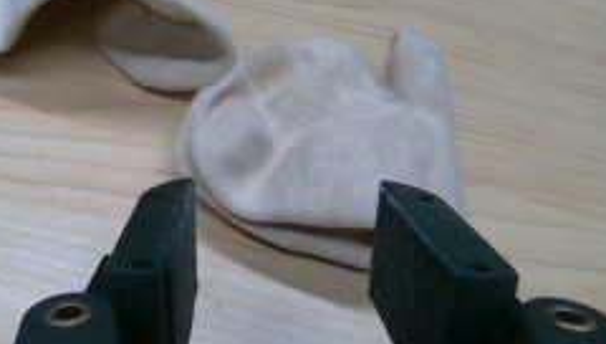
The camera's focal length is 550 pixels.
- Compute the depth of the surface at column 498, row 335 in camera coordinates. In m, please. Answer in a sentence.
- In camera coordinates, the surface at column 498, row 335 has a depth of 0.074 m.
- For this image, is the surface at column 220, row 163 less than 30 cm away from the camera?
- yes
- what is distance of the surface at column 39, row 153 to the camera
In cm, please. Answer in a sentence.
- In camera coordinates, the surface at column 39, row 153 has a depth of 16.2 cm.
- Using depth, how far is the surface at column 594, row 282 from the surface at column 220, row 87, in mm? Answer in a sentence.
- The segment joining the surface at column 594, row 282 and the surface at column 220, row 87 has a length of 128 mm.
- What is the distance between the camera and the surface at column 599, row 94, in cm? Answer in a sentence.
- From the viewpoint of this photo, the surface at column 599, row 94 is 24.4 cm away.
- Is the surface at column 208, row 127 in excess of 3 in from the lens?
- yes
